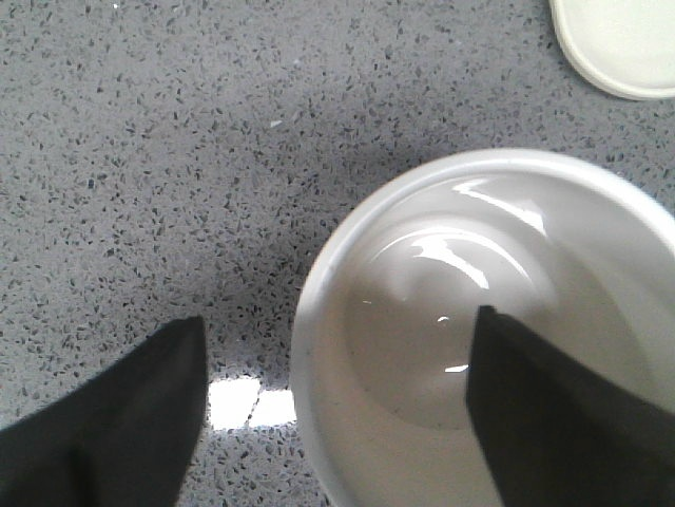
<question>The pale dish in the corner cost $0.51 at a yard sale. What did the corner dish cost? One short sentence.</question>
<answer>It cost $0.51.</answer>
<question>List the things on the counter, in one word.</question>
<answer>Dishes</answer>
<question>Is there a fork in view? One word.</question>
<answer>No</answer>
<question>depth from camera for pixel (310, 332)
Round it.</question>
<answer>11 centimetres.</answer>
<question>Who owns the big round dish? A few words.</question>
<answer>Can't tell from the photo</answer>
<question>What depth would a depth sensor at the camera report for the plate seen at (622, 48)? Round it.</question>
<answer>20 centimetres.</answer>
